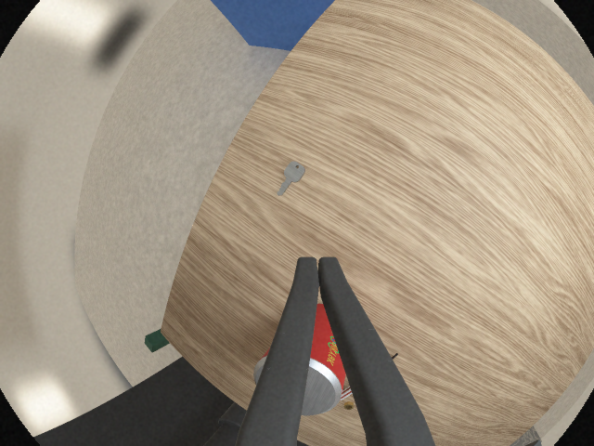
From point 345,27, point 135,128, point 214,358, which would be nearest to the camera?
point 345,27

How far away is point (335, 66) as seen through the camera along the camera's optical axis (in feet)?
0.72

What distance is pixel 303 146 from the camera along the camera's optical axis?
0.24m

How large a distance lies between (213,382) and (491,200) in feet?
1.69

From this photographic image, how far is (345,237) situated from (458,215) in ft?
0.44

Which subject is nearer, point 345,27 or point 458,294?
point 458,294

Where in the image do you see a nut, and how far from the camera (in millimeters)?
(349, 407), 217 millimeters

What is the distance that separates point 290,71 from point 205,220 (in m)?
0.24

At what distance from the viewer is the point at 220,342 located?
11.12 inches

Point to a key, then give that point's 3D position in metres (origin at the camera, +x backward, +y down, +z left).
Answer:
[291, 176], at (-0.238, -0.054, 0.006)

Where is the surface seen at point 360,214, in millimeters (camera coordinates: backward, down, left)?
(-219, -9, -68)

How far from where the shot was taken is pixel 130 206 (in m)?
1.80

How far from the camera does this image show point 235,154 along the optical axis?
26.5 centimetres

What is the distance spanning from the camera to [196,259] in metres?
0.29

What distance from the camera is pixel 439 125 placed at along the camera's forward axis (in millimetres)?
187

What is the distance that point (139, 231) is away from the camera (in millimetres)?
1738

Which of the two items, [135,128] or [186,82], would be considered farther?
[135,128]

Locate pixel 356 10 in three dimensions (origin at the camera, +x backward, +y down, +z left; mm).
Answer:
(-204, -337, -95)

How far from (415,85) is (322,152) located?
15.1cm
